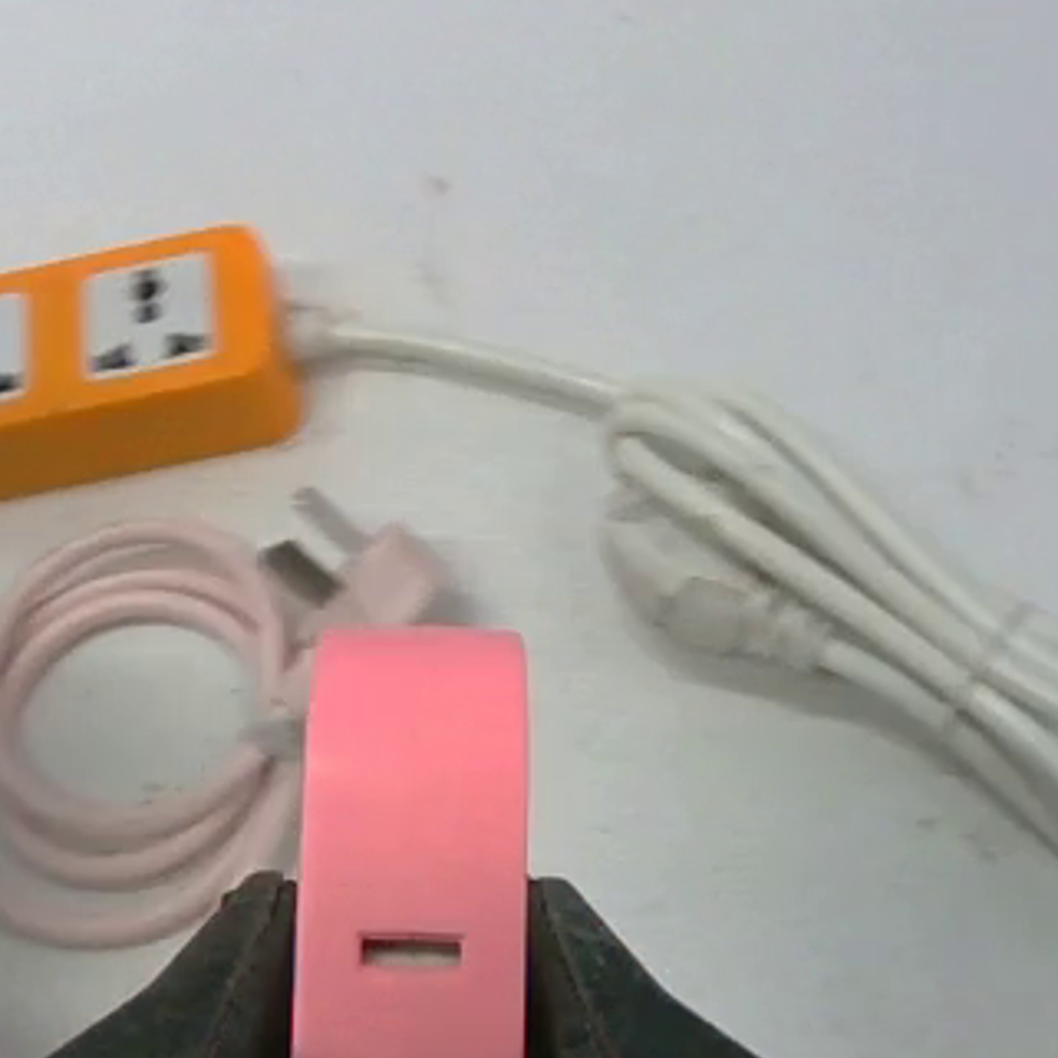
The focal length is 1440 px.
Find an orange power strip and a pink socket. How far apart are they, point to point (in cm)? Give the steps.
Orange power strip: at (87, 367), depth ~ 36.0 cm
Pink socket: at (416, 726), depth ~ 10.5 cm
Gap across the image ~ 12.4 cm
Depth gap = 36.0 - 10.5 = 25.5 cm
Total distance = sqrt(gap across the image**2 + depth gap**2) = sqrt(12.4**2 + 25.5**2) = 28.4 cm
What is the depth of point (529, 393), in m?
0.372
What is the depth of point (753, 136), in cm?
39.1
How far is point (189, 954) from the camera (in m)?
0.117
